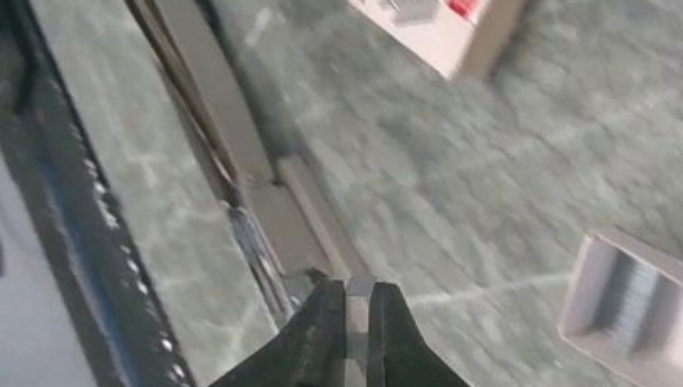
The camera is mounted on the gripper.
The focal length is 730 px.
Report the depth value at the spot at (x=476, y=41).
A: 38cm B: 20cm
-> B
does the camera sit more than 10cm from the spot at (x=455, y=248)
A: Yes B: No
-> A
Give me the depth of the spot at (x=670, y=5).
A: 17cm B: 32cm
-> A
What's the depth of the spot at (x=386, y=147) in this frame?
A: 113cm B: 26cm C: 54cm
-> B
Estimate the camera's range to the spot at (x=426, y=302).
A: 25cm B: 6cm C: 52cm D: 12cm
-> A
